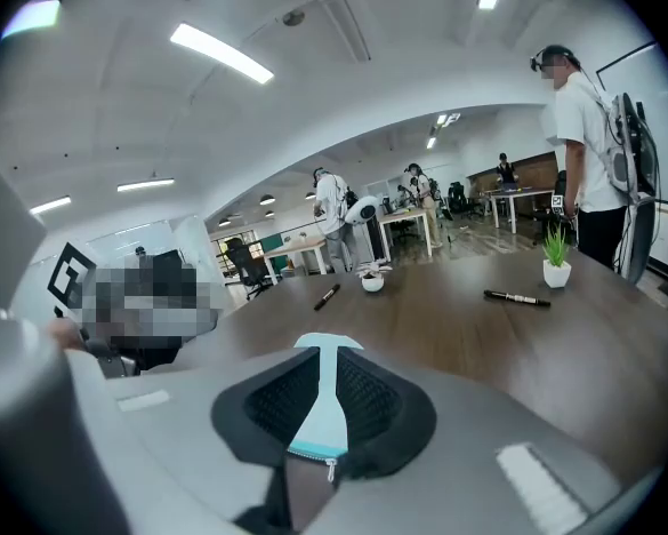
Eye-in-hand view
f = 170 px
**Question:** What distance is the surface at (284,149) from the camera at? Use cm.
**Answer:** 262.5

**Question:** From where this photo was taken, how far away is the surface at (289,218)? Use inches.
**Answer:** 197.5

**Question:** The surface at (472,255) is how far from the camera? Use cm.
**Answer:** 206.7

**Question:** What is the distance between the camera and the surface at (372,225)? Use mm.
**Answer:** 2601

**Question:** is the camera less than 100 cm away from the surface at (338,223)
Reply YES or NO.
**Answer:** NO.

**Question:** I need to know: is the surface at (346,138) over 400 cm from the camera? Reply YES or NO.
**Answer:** NO.

